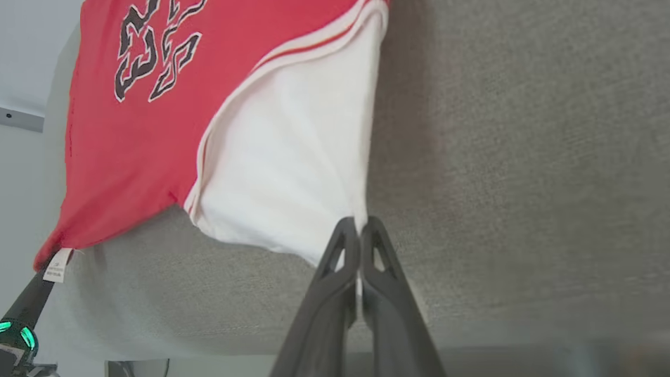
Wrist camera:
Please report the distance between the lens and the garment at (274, 148). Use inches. Answer: 6.5 inches
Find the distance between the garment at (274, 148) and pixel (152, 337). Use inches. Answer: 10.2 inches
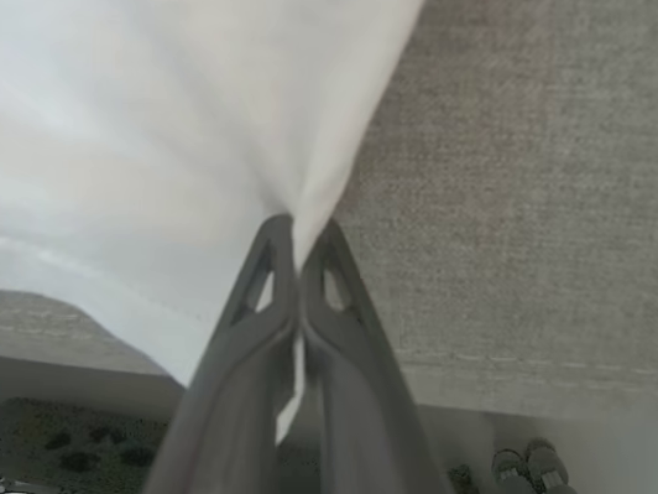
Please report the distance between the lens and the white sleeve at (22, 35). Use inches. Answer: 3.6 inches
Find the distance between pixel (604, 212) and the white sleeve at (22, 35). Use inches. Answer: 3.8 inches
